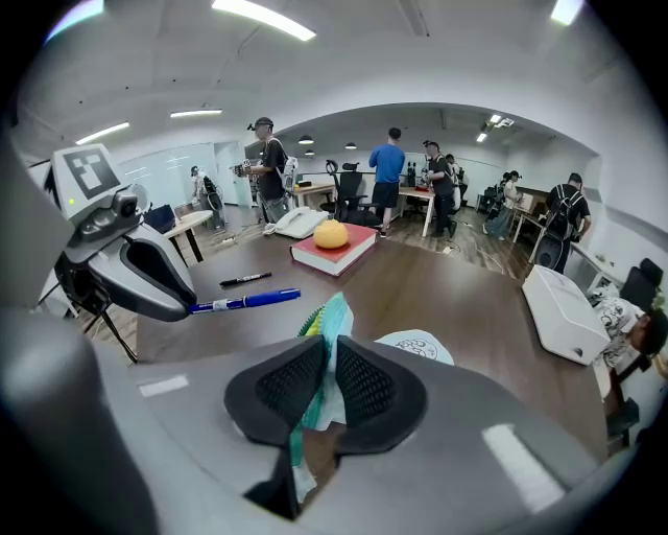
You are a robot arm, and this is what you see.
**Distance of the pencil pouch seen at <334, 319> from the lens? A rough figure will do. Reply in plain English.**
The distance between the lens and the pencil pouch seen at <334, 319> is 0.12 metres.

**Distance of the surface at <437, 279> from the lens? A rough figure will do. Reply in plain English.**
The distance between the lens and the surface at <437, 279> is 0.38 metres.

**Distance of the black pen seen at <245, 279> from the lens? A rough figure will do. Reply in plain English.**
The distance between the lens and the black pen seen at <245, 279> is 0.39 metres.

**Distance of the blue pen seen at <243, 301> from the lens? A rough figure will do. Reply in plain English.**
The distance between the lens and the blue pen seen at <243, 301> is 0.12 metres.

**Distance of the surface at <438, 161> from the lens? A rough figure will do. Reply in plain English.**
The distance between the lens and the surface at <438, 161> is 2.07 metres.

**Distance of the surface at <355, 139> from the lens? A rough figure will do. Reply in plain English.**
The distance between the lens and the surface at <355, 139> is 4.18 metres.

